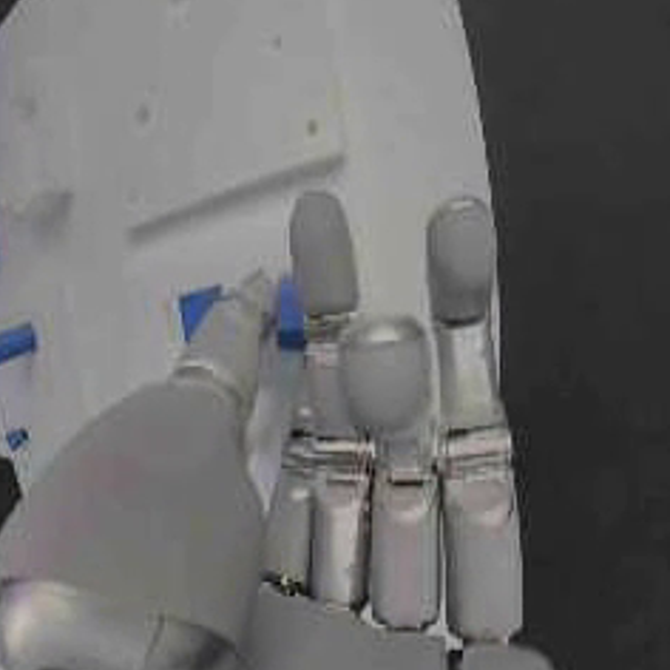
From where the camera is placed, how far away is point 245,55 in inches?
5.62

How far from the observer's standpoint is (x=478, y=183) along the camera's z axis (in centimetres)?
13.7

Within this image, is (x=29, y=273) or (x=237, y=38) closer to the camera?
(x=237, y=38)

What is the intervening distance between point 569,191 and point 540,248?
20 mm

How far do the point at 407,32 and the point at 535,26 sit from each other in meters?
0.049

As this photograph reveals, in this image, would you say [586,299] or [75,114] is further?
[75,114]

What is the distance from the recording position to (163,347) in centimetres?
18.3

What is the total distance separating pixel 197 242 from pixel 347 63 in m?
0.091

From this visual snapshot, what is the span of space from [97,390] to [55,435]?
0.204ft

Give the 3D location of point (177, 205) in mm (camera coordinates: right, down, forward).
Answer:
(-69, -48, 163)

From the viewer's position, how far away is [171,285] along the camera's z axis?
0.173 meters

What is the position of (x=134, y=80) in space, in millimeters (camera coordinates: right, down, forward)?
(-91, -103, 159)

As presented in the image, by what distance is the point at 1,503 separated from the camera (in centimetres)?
32.6

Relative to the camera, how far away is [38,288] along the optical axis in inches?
7.83

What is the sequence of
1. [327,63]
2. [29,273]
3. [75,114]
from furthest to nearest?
[29,273] → [75,114] → [327,63]

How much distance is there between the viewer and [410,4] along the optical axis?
0.424 feet

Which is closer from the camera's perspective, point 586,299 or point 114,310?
point 586,299

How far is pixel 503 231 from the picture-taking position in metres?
0.144

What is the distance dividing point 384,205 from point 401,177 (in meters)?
0.011

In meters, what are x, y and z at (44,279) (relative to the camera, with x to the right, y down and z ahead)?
(-0.190, -0.034, 0.210)

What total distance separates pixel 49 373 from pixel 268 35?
21.2cm

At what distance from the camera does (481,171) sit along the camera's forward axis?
0.136 metres

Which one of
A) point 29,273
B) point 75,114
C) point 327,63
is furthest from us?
point 29,273
